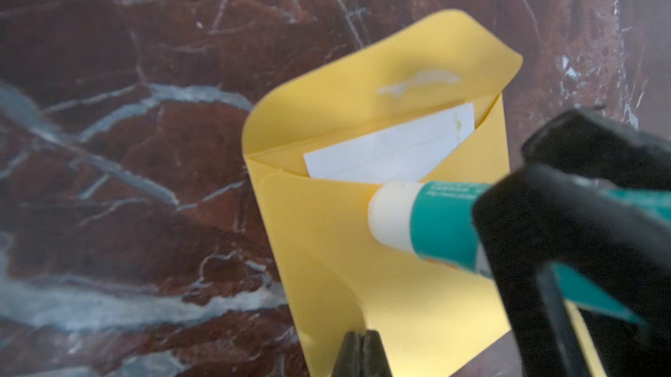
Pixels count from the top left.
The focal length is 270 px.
Name the horizontal side of the white card, as seen in the picture, where the gripper is.
left
Vertical direction only, in the image: which way is the white card from the envelope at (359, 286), up or down?
up
